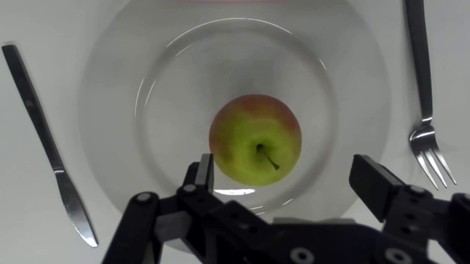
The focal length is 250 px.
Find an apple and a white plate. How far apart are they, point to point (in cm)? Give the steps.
Apple: pixel (255, 135), depth ≈ 16.0 cm
White plate: pixel (106, 110), depth ≈ 20.4 cm
Difference in the image plane ≈ 11.8 cm
Depth difference = 20.4 - 16.0 = 4.4 cm
Straight-line distance = √(difference in the image plane² + depth difference²) = √(11.8² + 4.4²) = 12.6 cm
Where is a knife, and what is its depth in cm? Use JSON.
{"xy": [47, 143], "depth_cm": 22.9}
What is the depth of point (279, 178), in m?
0.172
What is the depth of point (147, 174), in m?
0.229
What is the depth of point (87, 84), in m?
0.194
